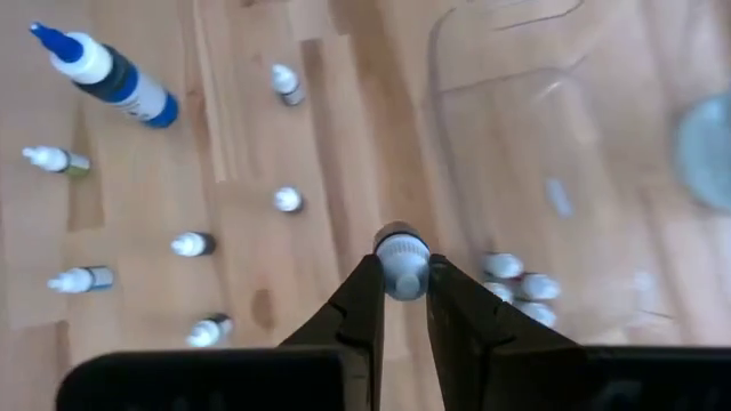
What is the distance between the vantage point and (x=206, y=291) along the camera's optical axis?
0.298 meters

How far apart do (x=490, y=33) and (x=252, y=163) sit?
0.778ft

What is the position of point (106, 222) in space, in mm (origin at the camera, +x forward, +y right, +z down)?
(302, -218, 12)

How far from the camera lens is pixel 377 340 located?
0.228 ft

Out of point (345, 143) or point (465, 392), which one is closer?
point (465, 392)

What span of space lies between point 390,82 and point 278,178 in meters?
0.126

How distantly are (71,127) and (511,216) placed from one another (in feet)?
1.240

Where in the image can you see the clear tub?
(548,126)

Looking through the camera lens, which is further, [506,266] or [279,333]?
[279,333]

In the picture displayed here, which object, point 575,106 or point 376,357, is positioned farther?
point 575,106

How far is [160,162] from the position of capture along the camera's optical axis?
308 millimetres

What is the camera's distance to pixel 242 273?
11.82 inches

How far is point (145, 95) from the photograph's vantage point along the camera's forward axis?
268 millimetres

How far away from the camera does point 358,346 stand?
5.8 cm

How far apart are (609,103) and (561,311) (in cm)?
18.5

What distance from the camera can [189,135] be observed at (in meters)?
0.311

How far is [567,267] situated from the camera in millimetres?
306

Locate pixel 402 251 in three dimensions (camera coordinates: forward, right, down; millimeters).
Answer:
(106, 9, 13)
